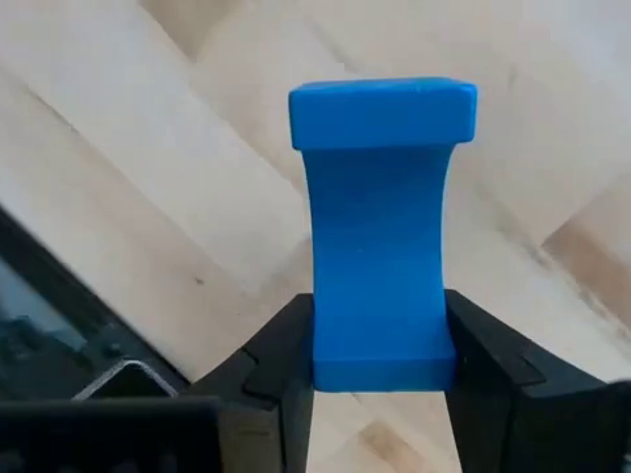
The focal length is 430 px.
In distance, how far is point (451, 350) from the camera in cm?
8.4

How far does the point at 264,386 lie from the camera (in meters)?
0.063

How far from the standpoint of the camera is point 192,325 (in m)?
0.176

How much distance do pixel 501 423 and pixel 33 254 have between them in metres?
0.192

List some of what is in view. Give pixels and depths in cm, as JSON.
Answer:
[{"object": "blue block", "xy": [381, 225], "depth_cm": 9.0}]

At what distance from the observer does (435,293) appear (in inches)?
3.58

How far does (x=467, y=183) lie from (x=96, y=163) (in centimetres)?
13.7

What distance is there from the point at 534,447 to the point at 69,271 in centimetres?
18.6

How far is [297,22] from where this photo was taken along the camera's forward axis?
5.39 inches

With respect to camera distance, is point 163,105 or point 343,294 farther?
point 163,105

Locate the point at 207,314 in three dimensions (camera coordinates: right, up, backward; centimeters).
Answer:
(-4.3, -3.1, -17.2)

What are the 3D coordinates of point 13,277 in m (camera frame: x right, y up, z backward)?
(-0.130, -0.018, -0.187)

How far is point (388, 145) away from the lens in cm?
8.0

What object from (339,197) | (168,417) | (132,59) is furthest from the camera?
(132,59)

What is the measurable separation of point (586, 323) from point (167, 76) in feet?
0.546

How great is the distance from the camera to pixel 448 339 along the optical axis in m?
0.085

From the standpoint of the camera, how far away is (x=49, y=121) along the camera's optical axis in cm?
16.8

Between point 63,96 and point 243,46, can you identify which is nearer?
point 243,46
